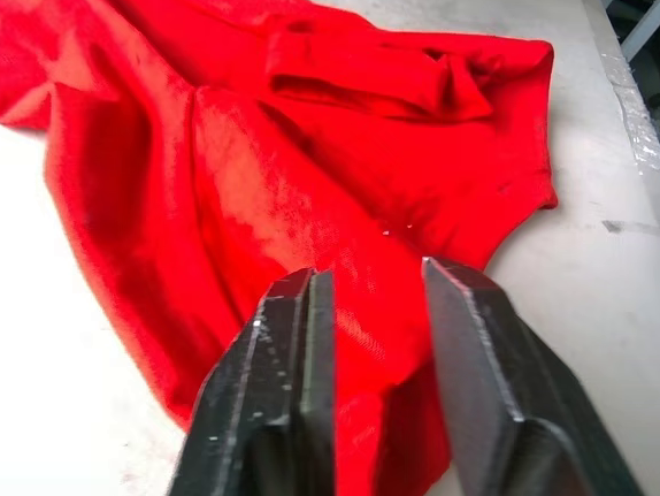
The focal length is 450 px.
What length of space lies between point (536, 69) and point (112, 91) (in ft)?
0.69

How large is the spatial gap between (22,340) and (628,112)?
0.34 metres

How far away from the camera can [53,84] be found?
162mm

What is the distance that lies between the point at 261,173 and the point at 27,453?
0.11 meters

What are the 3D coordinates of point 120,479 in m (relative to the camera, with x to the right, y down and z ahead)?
(-0.056, 0.061, 0.119)

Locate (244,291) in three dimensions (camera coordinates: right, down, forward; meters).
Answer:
(-0.029, 0.015, 0.155)

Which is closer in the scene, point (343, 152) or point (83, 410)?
point (83, 410)

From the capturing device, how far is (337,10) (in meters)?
0.27

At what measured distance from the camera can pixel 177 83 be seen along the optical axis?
0.18 m

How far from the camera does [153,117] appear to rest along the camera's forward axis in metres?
0.18

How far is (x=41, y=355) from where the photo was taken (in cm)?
13.3

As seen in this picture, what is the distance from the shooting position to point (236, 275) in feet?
0.52

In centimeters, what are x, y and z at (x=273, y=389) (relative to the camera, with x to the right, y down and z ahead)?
(-0.8, 1.9, 6.1)

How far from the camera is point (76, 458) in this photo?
0.12 m

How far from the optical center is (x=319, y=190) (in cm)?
15.6

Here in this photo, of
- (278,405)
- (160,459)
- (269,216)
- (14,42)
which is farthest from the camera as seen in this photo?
(14,42)

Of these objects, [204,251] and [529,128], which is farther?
[529,128]

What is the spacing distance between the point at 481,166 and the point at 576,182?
0.191 ft

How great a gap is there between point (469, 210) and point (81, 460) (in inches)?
6.79

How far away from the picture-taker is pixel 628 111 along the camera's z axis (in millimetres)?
288

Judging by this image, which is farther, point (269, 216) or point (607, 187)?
point (607, 187)

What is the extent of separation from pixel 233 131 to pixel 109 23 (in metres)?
0.09

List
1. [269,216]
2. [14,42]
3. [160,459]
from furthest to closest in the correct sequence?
1. [14,42]
2. [269,216]
3. [160,459]
